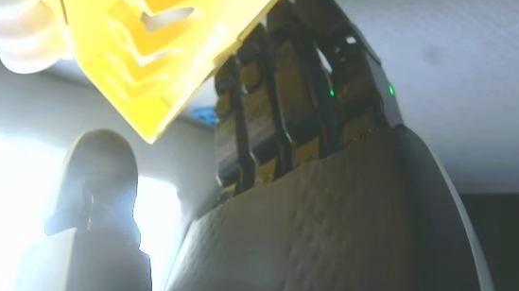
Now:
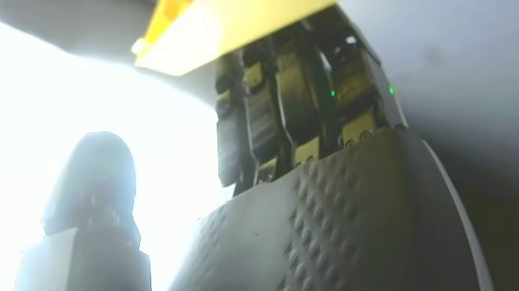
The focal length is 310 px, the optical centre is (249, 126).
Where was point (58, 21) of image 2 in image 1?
out of view
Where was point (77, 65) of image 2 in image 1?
out of view
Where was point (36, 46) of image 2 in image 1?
out of view
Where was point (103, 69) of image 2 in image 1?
out of view
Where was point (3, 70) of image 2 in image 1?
out of view
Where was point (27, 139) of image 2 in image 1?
out of view
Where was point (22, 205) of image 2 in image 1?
out of view
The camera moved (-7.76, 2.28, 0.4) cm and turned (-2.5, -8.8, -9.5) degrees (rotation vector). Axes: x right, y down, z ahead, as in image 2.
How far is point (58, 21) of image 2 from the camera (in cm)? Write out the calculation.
Same point in image 1: out of view, so can't triangulate
Depth ≈ 38.8 cm
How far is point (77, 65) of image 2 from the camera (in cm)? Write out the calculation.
Same point in image 1: out of view, so can't triangulate
Depth ≈ 38.9 cm
